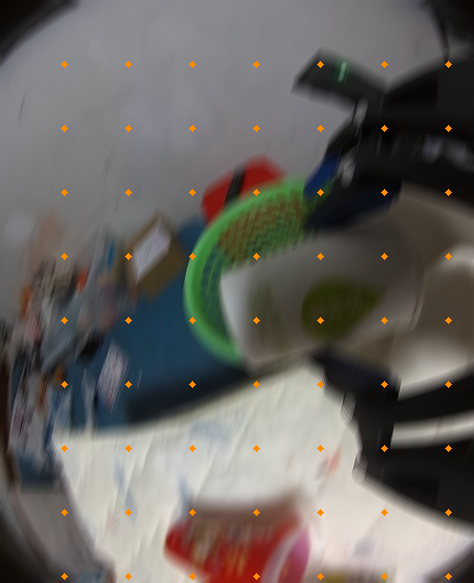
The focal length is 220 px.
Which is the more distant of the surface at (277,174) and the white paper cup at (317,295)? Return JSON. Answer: {"answer": "surface at (277,174)"}
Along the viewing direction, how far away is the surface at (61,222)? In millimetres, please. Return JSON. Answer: {"answer_mm": 648}
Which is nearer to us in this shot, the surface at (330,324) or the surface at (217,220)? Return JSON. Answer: {"answer": "surface at (330,324)"}
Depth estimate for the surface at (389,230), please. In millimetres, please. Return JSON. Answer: {"answer_mm": 85}
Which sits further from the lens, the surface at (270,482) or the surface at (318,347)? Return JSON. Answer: {"answer": "surface at (270,482)"}
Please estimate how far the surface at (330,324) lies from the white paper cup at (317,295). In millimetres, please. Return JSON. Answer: {"answer_mm": 14}
